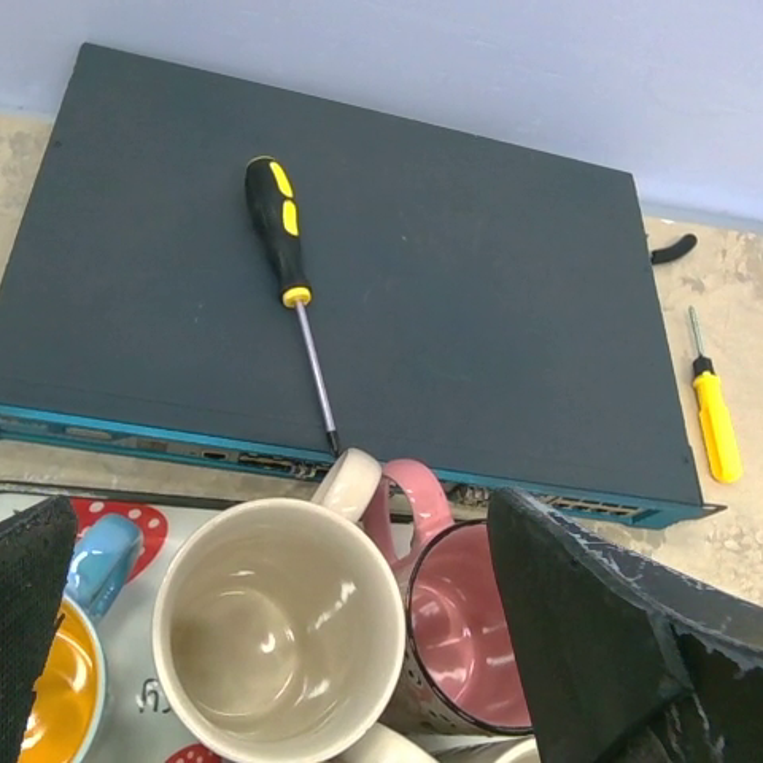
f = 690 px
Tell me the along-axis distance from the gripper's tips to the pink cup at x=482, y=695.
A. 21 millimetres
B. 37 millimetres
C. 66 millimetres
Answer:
B
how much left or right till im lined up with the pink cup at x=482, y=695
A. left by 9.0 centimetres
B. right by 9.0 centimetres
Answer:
B
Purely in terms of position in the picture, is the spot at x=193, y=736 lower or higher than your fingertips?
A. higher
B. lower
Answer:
B
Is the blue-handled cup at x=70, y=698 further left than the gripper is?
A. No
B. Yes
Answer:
B
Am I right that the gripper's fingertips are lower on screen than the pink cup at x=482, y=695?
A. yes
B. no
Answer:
B
